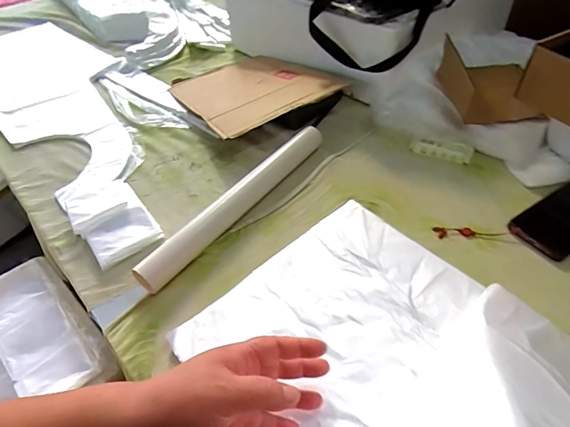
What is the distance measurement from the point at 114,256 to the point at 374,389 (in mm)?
359

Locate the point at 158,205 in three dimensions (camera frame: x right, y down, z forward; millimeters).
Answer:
(-195, -12, 611)

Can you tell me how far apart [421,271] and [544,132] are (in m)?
0.358

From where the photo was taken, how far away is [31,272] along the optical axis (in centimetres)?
60.0

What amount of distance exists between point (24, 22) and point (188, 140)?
29.44 inches

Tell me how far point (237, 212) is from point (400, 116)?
0.328 meters

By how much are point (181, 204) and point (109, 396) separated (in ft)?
1.130

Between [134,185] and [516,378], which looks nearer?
[516,378]

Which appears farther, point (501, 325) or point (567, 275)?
point (567, 275)

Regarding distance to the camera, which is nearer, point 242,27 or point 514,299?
point 514,299

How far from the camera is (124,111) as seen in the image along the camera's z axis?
31.49 inches

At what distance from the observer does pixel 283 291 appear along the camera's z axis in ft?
1.534

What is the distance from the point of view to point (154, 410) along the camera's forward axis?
0.286 m

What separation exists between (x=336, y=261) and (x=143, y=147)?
42.7 cm

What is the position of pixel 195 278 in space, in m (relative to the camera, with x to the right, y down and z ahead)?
(-0.114, 0.084, 0.503)

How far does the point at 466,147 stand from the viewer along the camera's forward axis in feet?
2.121

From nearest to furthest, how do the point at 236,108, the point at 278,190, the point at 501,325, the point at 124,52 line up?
the point at 501,325 → the point at 278,190 → the point at 236,108 → the point at 124,52

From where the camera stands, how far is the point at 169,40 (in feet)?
3.382

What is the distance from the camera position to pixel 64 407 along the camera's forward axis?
0.298 metres

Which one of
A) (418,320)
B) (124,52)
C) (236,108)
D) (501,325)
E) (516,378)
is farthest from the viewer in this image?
(124,52)

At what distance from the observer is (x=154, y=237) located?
0.541 metres

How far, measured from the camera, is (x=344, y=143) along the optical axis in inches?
26.61

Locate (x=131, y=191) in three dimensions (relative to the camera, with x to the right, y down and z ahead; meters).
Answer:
(-0.237, -0.033, 0.607)
